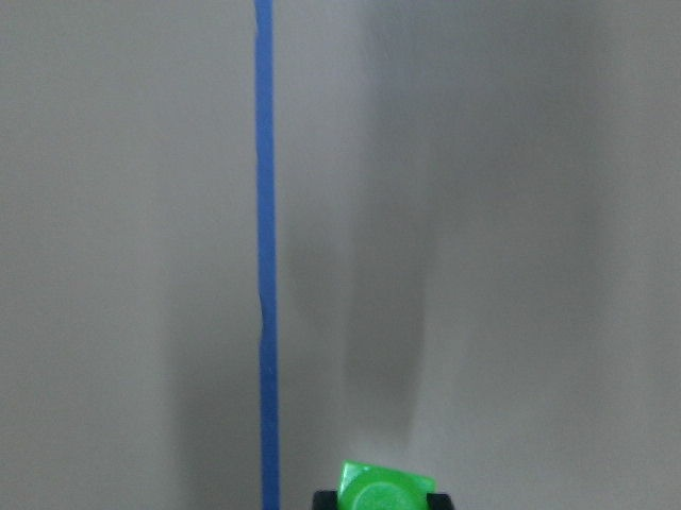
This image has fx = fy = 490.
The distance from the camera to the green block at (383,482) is 15.9 centimeters.
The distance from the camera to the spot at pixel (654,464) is 24.9 centimeters.
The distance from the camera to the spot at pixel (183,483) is 27.3 centimeters.
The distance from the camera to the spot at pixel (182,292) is 27.3 centimeters.
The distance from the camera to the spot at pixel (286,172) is 26.6 centimeters.
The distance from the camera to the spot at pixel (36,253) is 28.2 centimeters.
